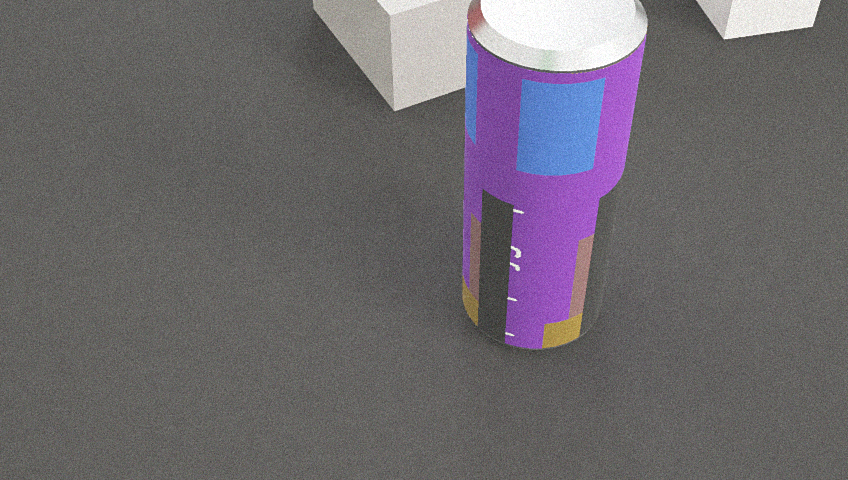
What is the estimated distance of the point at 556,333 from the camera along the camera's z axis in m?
0.374

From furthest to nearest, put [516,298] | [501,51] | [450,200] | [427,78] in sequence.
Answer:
[427,78] > [450,200] > [516,298] > [501,51]

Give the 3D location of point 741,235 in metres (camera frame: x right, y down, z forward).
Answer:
(0.129, -0.002, 0.424)

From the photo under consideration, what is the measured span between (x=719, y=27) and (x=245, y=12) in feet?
0.792

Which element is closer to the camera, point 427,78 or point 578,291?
point 578,291

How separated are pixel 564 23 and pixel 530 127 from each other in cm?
3.1

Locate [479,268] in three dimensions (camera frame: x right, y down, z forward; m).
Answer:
(0.019, 0.010, 0.364)

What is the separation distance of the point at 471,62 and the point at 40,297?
8.07 inches

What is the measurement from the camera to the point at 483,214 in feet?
1.127

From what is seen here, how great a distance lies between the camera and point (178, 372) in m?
0.380

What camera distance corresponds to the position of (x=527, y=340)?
0.376m

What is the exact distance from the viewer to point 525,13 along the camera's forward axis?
0.989 ft

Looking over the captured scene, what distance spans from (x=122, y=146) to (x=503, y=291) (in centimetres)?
20.4

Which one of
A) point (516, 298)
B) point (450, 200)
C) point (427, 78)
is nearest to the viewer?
point (516, 298)

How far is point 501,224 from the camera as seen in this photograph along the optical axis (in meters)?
0.339

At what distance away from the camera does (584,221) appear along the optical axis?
336mm

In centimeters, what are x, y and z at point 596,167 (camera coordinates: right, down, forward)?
(5.3, -2.2, 32.0)

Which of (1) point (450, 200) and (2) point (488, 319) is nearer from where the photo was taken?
(2) point (488, 319)

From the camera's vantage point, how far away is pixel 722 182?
446mm

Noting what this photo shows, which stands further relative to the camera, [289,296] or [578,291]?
[289,296]

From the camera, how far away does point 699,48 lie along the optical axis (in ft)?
1.681

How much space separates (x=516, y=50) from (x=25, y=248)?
23.8 centimetres

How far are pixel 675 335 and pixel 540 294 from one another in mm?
65
